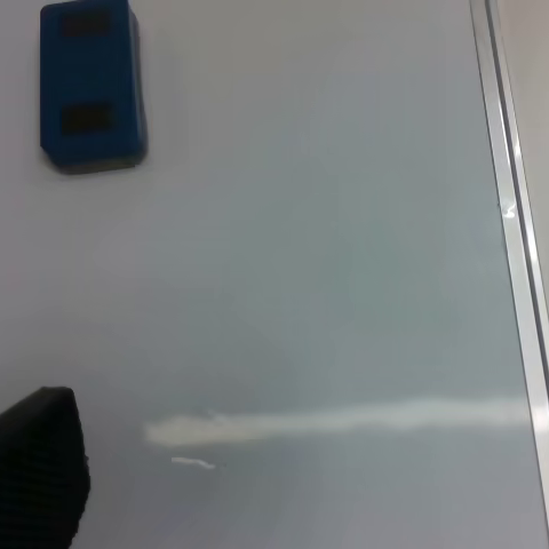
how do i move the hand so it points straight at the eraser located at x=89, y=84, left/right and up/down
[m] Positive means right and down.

[-0.157, -0.024]

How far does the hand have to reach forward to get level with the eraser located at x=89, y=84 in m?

0.323

